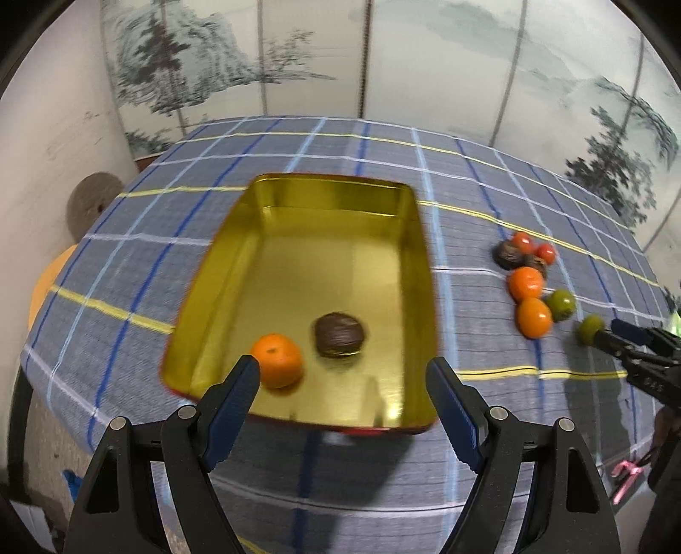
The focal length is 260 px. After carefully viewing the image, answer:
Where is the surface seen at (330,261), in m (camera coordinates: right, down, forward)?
(-0.011, -0.025, 0.251)

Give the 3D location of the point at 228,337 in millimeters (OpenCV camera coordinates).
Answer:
(-93, 41, 200)

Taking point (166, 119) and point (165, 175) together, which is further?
point (166, 119)

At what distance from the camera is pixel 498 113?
0.639m

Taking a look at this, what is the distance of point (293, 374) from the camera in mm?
167

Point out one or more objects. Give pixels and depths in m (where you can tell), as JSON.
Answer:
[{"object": "dark brown fruit", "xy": [339, 333], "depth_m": 0.177}, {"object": "orange stool", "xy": [46, 285]}, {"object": "round stone disc", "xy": [92, 204]}, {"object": "painted folding screen", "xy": [383, 60]}]

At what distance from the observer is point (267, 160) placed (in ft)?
1.239

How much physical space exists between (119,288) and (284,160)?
309 millimetres

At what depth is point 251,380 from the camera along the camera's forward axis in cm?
9.7

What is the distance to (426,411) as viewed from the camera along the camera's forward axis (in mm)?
145

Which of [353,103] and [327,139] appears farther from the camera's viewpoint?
[353,103]

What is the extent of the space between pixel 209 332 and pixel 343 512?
0.174m

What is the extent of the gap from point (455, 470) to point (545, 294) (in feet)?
0.735

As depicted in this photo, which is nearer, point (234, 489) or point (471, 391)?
point (471, 391)

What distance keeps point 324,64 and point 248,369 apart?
1.005 metres

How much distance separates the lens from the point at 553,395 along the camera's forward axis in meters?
0.168

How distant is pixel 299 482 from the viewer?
0.455ft

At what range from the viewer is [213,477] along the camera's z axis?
0.438 feet
